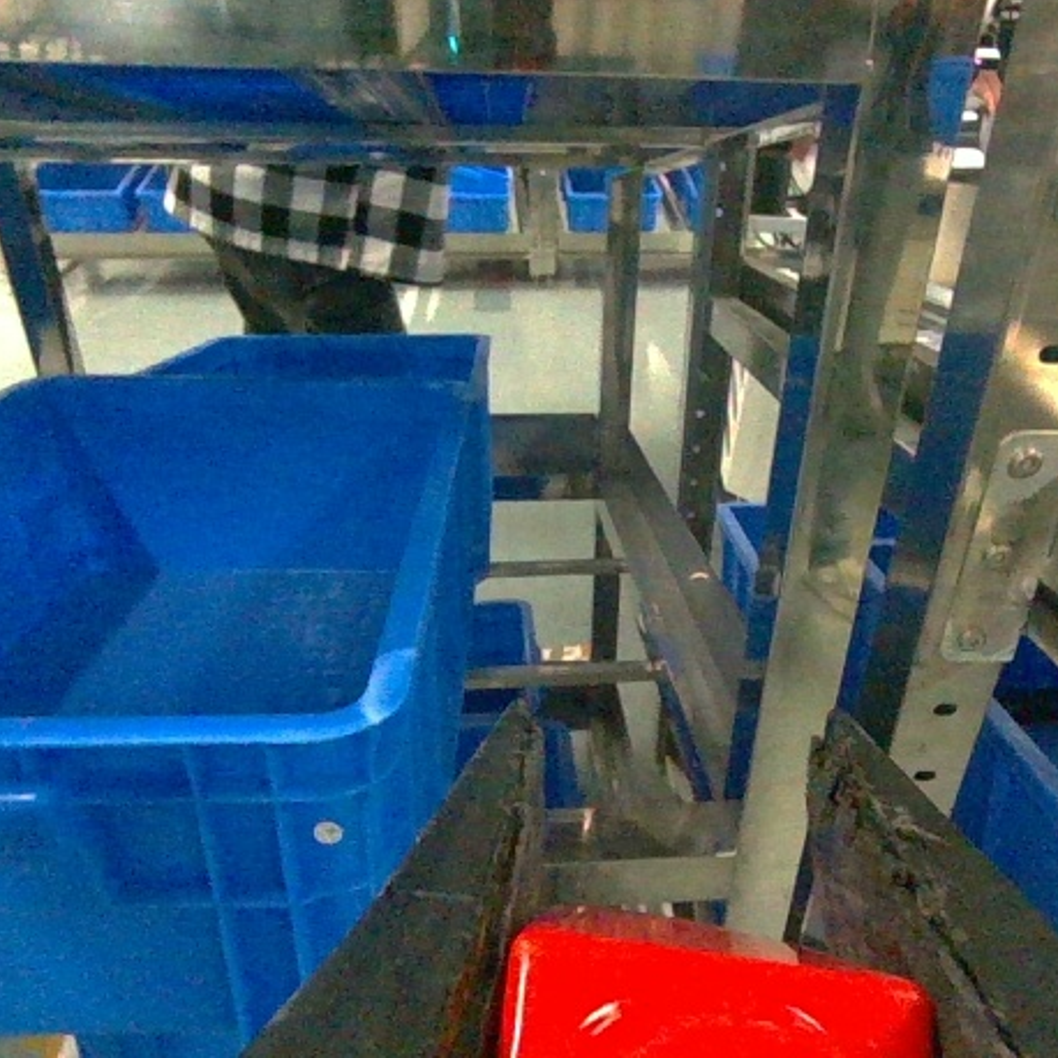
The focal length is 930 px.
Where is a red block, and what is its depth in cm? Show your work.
Pixel: (708, 994)
Edge pixels: (504, 981), (911, 981)
Span in pixels = 911 - 504 = 407 px
Real span ≈ 3.2 cm
Distance from the camera = focal length * real span / span in pixels = 930 * 3.2 / 407 = 7.3 cm
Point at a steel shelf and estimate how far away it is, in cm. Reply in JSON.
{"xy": [1036, 296], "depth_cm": 36.0}
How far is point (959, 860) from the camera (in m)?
0.07
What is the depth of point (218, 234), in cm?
128.1
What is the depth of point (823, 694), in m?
0.44
